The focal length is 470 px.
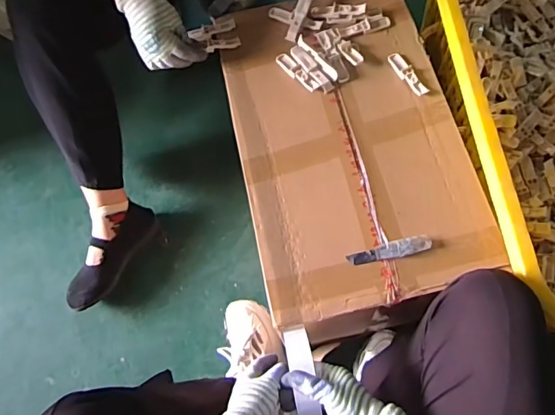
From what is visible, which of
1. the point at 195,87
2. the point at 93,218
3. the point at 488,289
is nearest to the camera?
the point at 488,289

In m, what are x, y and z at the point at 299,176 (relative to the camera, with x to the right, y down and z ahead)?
(0.035, -0.050, 0.752)

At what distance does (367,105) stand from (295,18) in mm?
219

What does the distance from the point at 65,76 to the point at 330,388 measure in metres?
0.743

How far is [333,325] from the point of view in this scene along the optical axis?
0.863m

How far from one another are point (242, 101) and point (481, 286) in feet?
1.588

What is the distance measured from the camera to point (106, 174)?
100.6cm

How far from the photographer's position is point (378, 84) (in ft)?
2.645

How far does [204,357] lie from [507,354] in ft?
2.129

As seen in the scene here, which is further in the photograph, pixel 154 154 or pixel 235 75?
pixel 154 154

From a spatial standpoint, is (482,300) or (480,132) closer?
(482,300)

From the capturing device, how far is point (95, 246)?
1.012 meters

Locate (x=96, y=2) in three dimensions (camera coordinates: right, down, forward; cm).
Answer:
(-36.3, -41.5, 96.6)

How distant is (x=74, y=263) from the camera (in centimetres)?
110.9

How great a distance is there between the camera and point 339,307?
0.667 meters

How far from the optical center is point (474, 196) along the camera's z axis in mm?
716

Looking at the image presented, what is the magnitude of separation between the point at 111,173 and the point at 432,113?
66.5 cm

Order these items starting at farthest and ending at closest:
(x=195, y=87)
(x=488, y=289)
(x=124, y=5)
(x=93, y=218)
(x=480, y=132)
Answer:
(x=195, y=87), (x=93, y=218), (x=124, y=5), (x=480, y=132), (x=488, y=289)

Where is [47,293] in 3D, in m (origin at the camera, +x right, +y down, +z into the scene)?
(-0.515, 0.192, 1.084)

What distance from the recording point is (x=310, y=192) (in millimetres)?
740

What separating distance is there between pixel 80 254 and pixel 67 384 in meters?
0.284

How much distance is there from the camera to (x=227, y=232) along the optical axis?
1.107 m

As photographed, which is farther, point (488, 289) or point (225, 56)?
point (225, 56)
